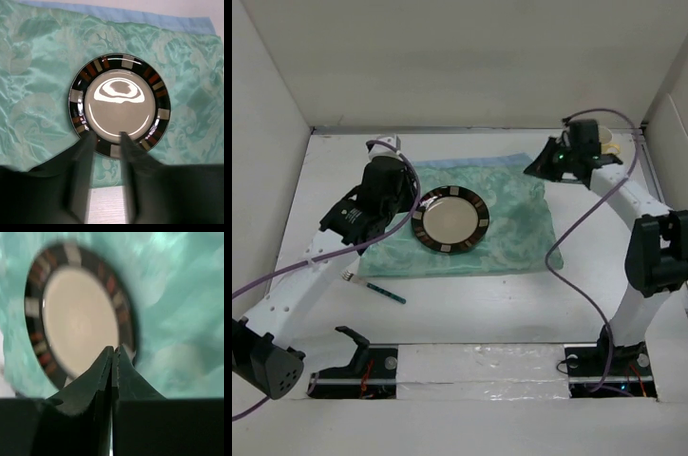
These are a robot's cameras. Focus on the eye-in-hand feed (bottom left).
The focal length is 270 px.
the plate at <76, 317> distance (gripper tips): 9.1 inches.
